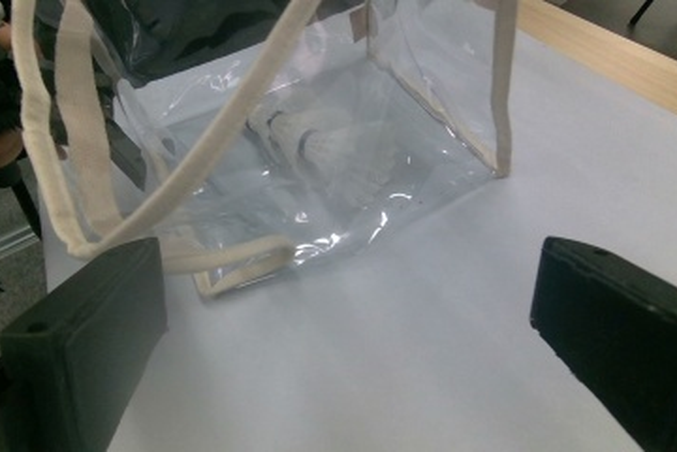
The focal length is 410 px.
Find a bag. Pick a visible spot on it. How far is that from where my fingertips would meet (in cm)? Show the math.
Where the fingertips would meet: pixel (344, 249), depth ≈ 11.2 cm
Bag: pixel (290, 145), depth ≈ 36.1 cm
Forward = object depth − fingertip depth = 36.1 − 11.2 = 24.9 cm
Right of the fingertips ≈ -2.8 cm
Down from the fingertips ≈ -7.6 cm
Total distance = √(forward² + right² + down²) = √(24.9² + (-2.8)² + (-7.6)²) = 26.2 cm
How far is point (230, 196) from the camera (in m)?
0.330
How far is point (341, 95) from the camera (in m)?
0.395
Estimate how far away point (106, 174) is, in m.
0.220
